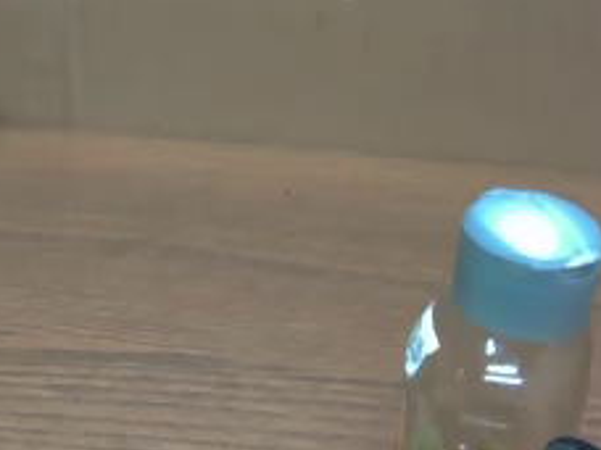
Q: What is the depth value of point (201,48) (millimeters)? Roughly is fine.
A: 603
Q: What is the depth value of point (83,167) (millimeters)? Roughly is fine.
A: 578
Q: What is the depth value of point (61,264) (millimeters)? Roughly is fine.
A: 467
